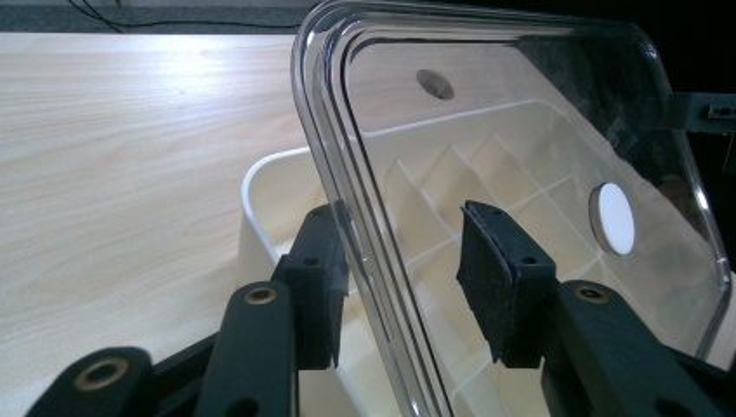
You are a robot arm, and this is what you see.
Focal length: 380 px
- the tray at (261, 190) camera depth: 181 millimetres.
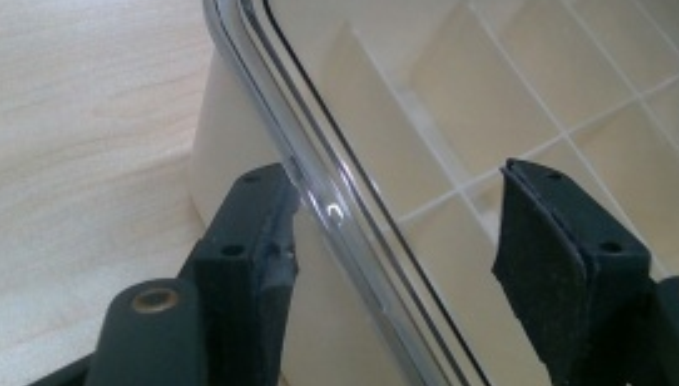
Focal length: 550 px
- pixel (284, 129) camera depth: 90 millimetres.
